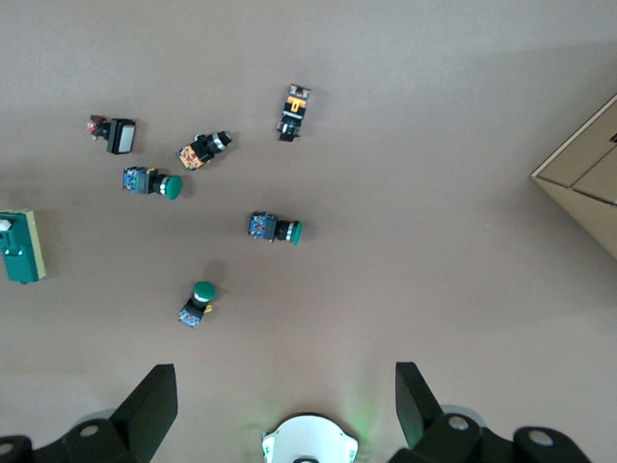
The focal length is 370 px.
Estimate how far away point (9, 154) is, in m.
0.575
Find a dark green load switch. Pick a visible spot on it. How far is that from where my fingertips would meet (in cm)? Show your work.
Where the fingertips would meet: pixel (286, 368), depth ≈ 16.4 cm
Dark green load switch: pixel (20, 246), depth ≈ 59.2 cm
Ahead = object depth - fingertip depth = 59.2 - 16.4 = 42.8 cm
Right of the fingertips ≈ -45.4 cm
Down from the fingertips ≈ -3.8 cm
Distance = √(ahead² + right² + down²) = √(42.8² + (-45.4)² + (-3.8)²) = 62.5 cm
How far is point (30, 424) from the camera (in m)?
0.774
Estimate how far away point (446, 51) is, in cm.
49.7
